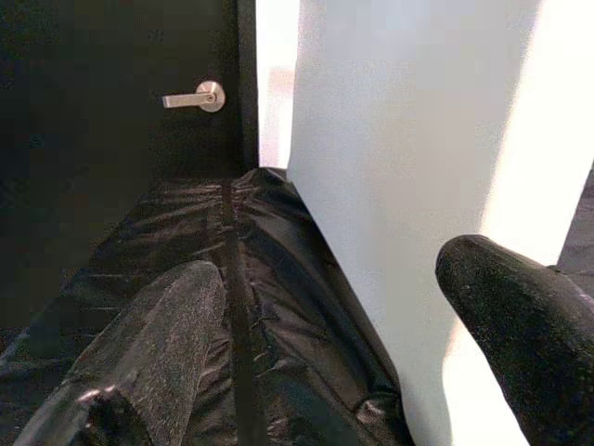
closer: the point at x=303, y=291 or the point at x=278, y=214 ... point at x=303, y=291
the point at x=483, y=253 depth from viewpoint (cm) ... 8.7
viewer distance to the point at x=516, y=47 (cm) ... 13.7
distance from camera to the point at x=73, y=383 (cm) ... 5.8
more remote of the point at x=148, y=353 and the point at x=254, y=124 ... point at x=254, y=124
